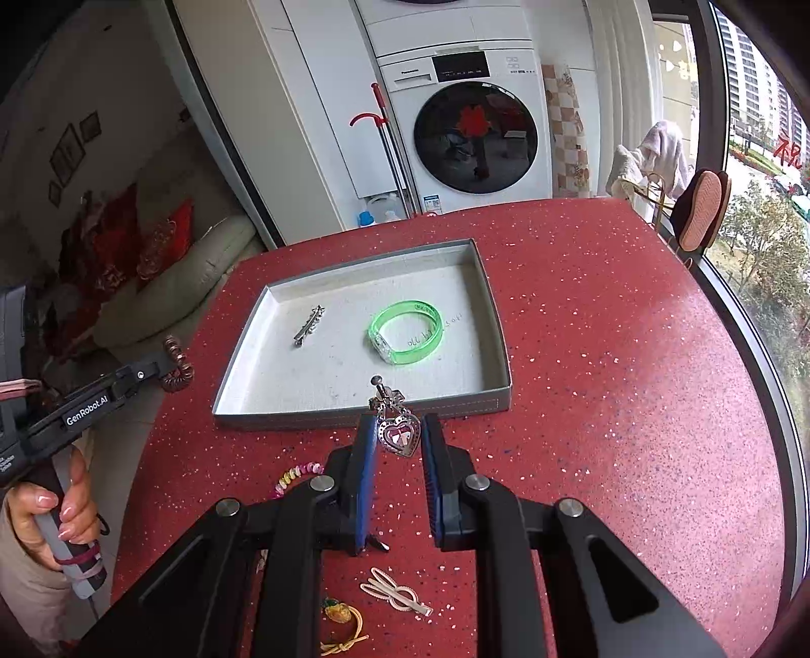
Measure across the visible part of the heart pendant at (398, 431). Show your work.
Real size ≈ 1.8 cm
Endpoints: (398, 414), (398, 455)
Apparent size = 455 - 414 = 41 px
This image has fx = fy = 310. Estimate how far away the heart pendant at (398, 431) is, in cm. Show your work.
Depth = focal length × real size / apparent size = 310 × 1.8 / 41 = 13.6 cm
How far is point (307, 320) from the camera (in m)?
0.388
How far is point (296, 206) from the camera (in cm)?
102.0
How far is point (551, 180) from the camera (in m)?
1.094
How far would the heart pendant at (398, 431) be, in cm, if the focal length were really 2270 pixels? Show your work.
Depth = focal length × real size / apparent size = 2270 × 1.8 / 41 = 99.7 cm
